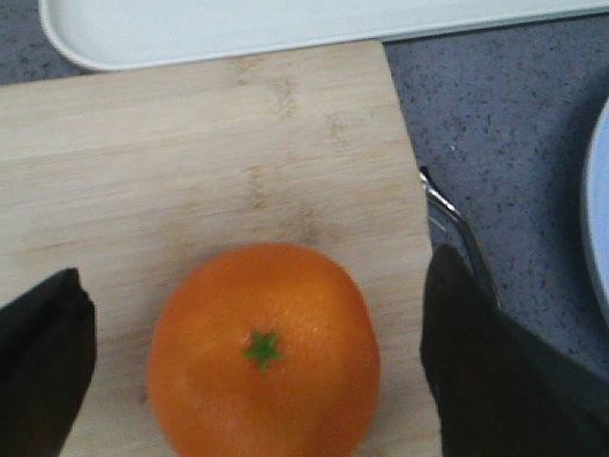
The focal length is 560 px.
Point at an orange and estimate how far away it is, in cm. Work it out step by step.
Location: (263, 360)
Opposite edges: (147, 368), (378, 368)
Apparent span = 378 - 147 = 231 px
Real span: about 7.1 cm
Distance from the camera = focal length * real span / apparent span = 560 * 7.1 / 231 = 17.2 cm
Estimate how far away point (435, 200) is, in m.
0.25
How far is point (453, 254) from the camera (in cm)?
11.2
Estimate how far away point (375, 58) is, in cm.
26.1
